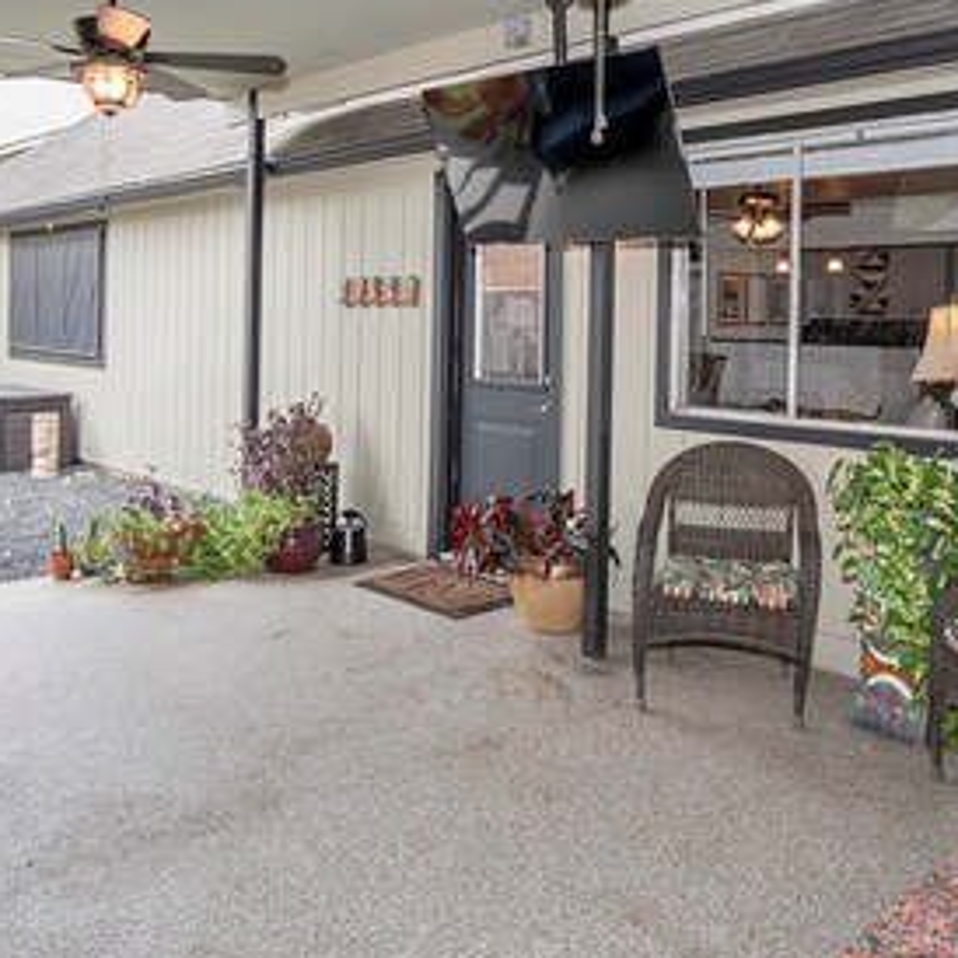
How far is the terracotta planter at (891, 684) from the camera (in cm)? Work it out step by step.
Edge pixels: (872, 639), (873, 732)
Physical size ≈ 33.4 cm
Apparent size = √((873 - 872)² + (732 - 639)²) = 93 px
Focal length ≈ 1040 px
Distance = focal length · physical size / apparent size = 1040 · 33.4 / 93 = 373.5 cm
